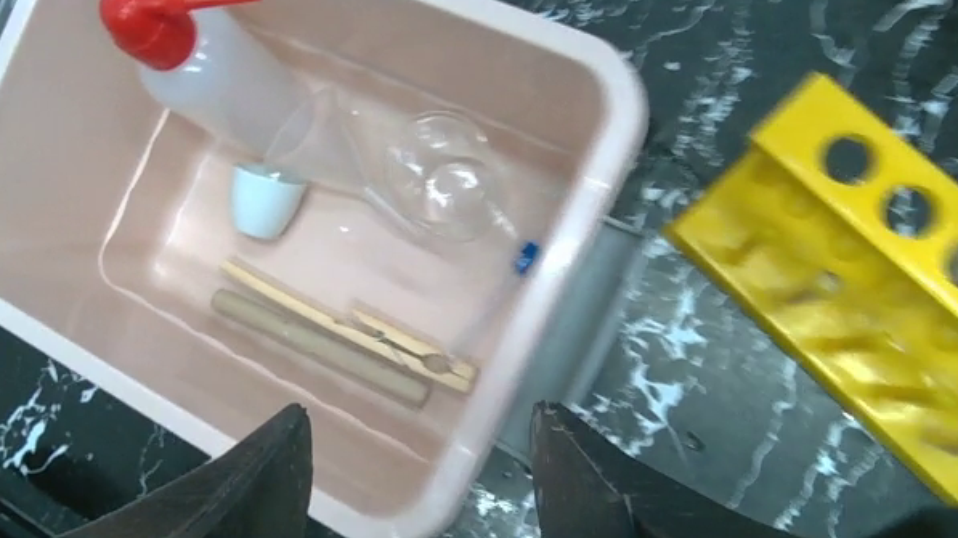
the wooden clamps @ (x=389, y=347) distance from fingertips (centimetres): 27
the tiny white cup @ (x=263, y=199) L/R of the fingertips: left
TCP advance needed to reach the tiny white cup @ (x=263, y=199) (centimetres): 24
